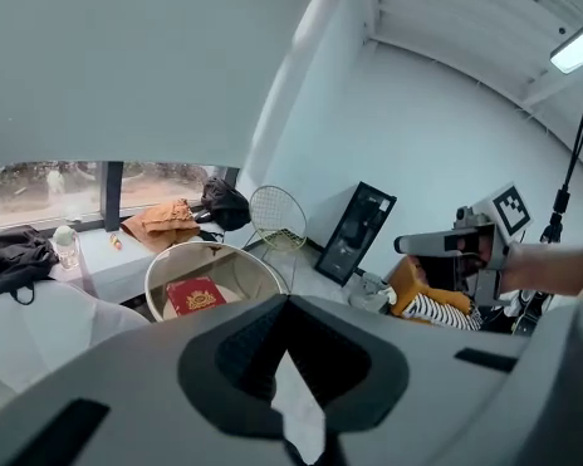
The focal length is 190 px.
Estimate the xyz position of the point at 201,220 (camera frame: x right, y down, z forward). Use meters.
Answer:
(-0.608, -0.075, 1.208)

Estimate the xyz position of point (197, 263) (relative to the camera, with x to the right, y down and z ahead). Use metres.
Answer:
(-0.532, 0.183, 1.024)

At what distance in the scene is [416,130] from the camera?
5.479 ft

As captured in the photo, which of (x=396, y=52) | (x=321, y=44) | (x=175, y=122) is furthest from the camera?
(x=396, y=52)

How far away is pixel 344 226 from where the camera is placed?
1.835 m

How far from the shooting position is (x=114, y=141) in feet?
1.759

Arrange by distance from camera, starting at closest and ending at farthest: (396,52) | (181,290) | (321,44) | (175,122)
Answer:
(181,290) → (175,122) → (321,44) → (396,52)

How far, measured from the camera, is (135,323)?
506 millimetres

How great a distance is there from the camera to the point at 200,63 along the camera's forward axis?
62.8 centimetres

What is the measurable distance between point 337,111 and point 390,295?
6.719 ft

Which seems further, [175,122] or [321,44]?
[321,44]

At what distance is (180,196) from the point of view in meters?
1.241

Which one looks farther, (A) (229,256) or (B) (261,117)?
(B) (261,117)

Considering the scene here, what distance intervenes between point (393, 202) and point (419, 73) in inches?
62.79

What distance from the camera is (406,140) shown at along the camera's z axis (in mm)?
1741

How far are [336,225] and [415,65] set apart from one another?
7.066 ft

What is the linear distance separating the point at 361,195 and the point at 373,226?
1.055ft

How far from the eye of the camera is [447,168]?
1.668m

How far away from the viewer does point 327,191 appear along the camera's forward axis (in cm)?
218.4

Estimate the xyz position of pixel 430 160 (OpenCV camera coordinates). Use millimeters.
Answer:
(1536, -754, 1713)

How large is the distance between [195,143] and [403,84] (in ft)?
7.378

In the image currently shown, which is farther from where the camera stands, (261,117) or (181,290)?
(261,117)

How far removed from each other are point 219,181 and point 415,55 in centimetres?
256.6
